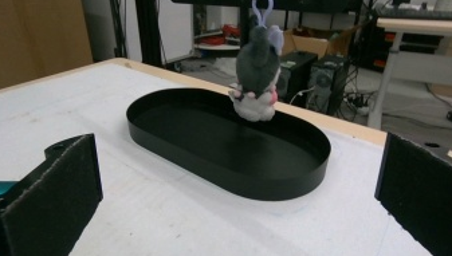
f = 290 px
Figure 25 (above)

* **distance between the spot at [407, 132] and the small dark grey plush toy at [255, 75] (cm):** 172
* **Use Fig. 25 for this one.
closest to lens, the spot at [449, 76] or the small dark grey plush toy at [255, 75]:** small dark grey plush toy at [255, 75]
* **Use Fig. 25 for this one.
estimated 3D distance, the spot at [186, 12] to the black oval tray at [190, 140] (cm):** 271
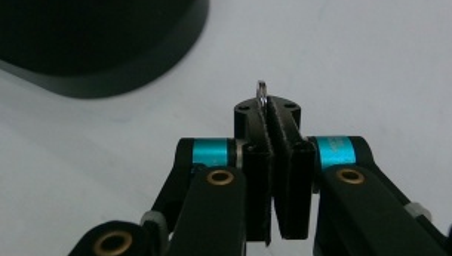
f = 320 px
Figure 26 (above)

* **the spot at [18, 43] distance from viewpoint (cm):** 25
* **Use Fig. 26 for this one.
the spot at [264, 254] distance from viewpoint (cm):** 17
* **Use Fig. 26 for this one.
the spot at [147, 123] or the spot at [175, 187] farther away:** spot at [147, 123]
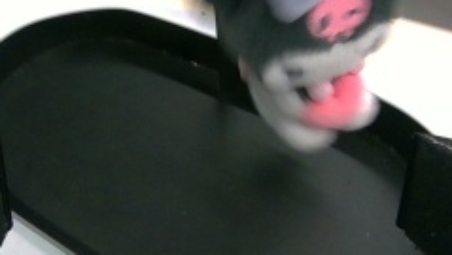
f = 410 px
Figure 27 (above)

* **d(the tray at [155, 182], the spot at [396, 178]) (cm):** 13
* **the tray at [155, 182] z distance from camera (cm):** 24
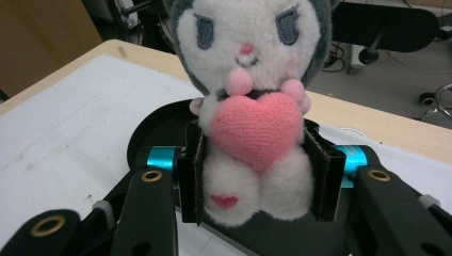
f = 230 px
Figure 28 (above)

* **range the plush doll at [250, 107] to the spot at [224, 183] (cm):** 3
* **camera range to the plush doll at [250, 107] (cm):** 7
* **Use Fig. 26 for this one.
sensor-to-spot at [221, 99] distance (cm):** 21
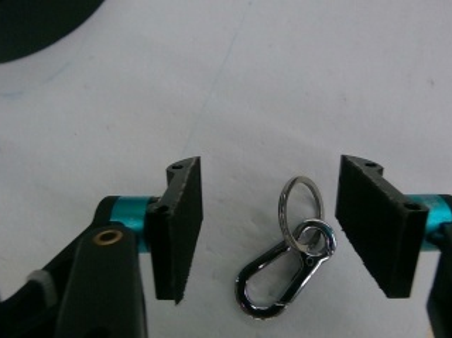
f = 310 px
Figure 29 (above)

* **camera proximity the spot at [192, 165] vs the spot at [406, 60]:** spot at [192, 165]
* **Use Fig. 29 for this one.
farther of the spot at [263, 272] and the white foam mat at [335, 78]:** white foam mat at [335, 78]
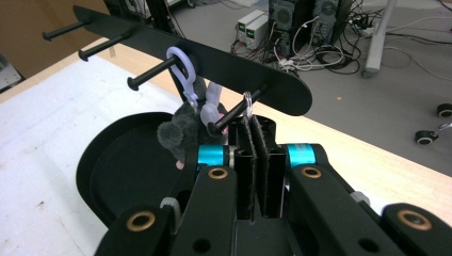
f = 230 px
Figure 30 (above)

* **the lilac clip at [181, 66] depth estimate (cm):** 16
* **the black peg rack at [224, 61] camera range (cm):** 13
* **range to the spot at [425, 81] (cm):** 123
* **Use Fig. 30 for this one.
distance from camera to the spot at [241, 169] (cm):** 8
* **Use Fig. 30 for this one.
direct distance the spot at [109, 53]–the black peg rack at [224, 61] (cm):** 54
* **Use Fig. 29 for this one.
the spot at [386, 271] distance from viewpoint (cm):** 8
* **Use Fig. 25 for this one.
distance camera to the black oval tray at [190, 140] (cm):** 41
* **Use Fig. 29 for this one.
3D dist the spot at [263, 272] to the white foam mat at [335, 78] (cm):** 10
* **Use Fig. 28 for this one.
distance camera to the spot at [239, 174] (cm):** 8
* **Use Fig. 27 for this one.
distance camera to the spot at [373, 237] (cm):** 22
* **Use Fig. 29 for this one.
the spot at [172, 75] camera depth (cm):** 15
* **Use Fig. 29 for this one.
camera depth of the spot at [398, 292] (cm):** 7
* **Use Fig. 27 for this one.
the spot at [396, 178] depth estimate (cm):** 24
